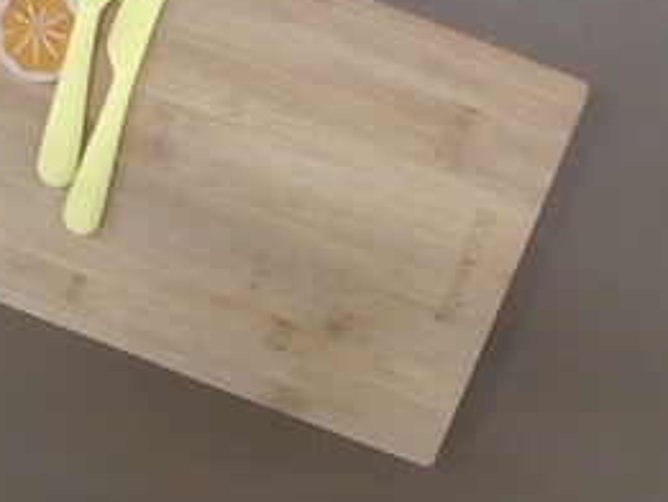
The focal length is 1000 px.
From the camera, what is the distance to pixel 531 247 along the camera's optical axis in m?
0.561

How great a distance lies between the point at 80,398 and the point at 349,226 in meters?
0.200

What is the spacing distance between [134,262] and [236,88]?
117 mm

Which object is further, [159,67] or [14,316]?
[14,316]

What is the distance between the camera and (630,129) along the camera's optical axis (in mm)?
543

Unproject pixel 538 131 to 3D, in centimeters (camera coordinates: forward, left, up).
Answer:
(53.6, -11.1, 6.4)

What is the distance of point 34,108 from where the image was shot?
55.9cm

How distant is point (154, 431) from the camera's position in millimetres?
607

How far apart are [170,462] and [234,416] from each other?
0.051 metres

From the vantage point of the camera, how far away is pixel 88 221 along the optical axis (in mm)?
567

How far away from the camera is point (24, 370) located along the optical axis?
0.607 m

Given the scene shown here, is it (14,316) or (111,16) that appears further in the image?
(14,316)

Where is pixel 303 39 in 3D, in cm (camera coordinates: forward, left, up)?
(53.7, 1.7, 11.5)

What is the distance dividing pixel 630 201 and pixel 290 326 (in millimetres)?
204

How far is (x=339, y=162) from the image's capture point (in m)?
0.549

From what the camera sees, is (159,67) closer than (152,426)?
Yes

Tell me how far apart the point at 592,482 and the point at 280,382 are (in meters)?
0.194

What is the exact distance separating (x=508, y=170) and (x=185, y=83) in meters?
0.184

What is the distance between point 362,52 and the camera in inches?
21.09

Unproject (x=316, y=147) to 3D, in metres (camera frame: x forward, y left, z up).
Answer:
(0.549, 0.010, 0.057)

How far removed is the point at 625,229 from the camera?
1.819 ft
